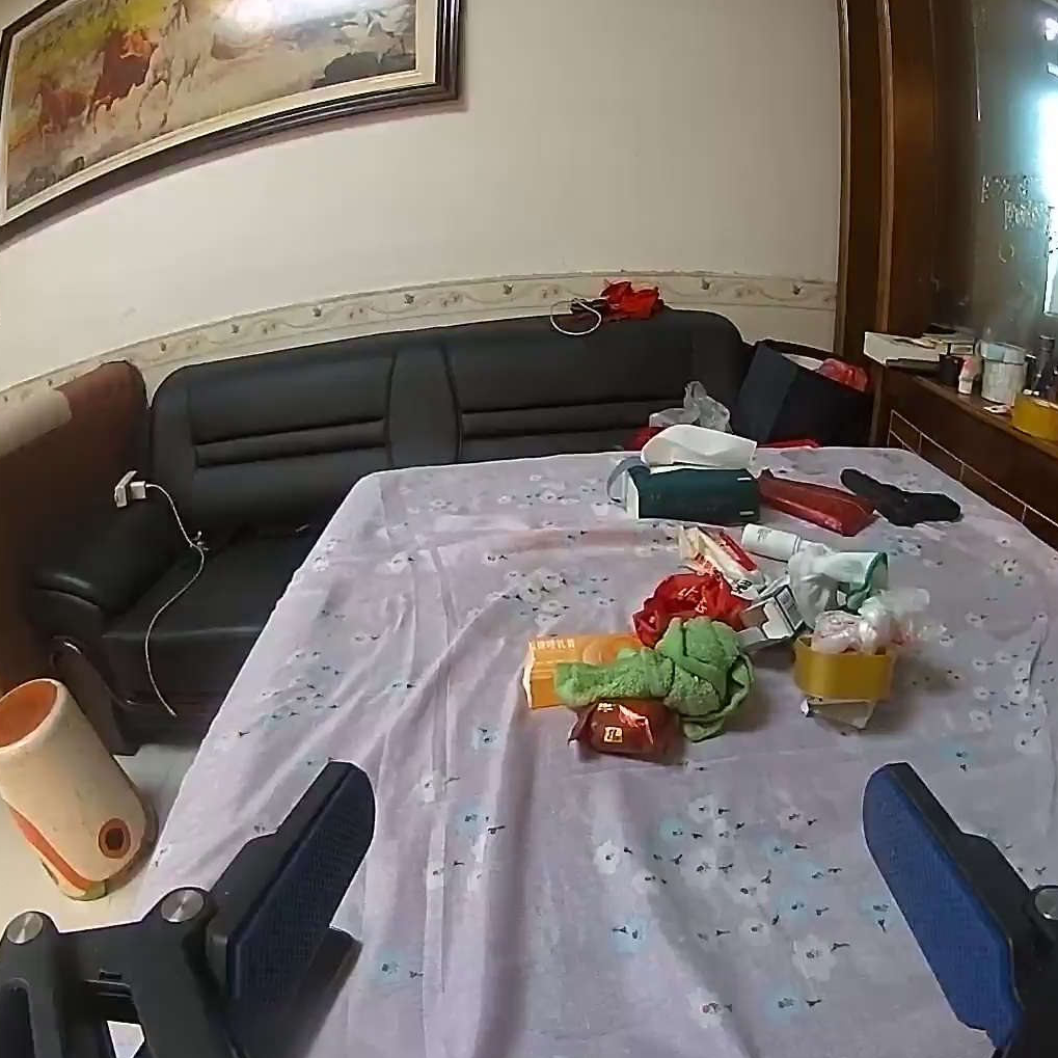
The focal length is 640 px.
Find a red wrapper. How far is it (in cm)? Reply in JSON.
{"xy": [625, 728], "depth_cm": 40.6}
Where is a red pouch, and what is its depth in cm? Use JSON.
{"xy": [817, 503], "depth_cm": 75.9}
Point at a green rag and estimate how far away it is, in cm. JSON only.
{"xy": [677, 674], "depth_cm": 42.2}
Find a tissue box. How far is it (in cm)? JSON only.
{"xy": [693, 492], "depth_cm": 70.9}
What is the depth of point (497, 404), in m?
1.647
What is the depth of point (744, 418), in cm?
159.7
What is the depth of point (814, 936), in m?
0.290
